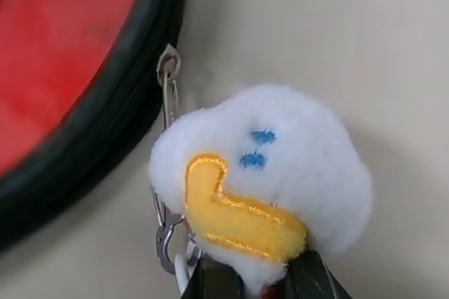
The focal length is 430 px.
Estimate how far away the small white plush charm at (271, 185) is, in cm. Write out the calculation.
True size ≈ 3.7 cm
Endpoints: (207, 108), (328, 254)
Size in the image = √((328 - 207)² + (254 - 108)²) = 190 px
Distance from the camera = focal length × true size / size in the image = 430 × 3.7 / 190 = 8.4 cm
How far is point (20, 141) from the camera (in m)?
0.113
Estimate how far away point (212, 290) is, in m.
0.069
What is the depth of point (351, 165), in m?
0.082
